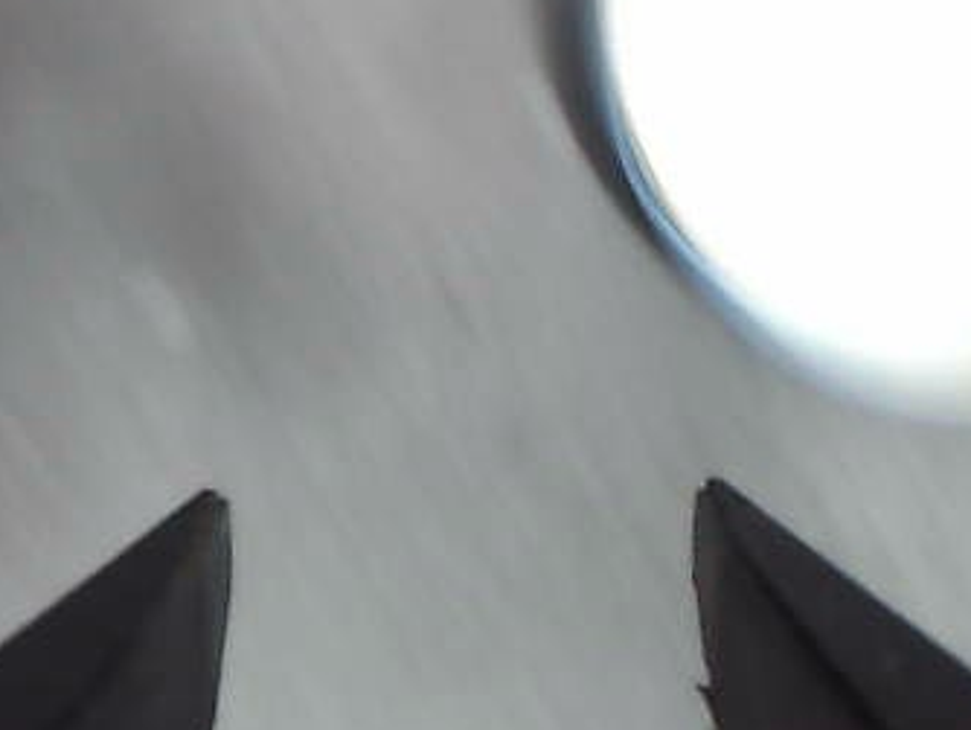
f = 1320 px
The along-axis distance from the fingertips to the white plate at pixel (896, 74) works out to 12.4 inches.
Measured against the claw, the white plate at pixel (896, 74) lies right.
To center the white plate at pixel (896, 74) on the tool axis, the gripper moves 5.5 inches right and 1.5 inches down.
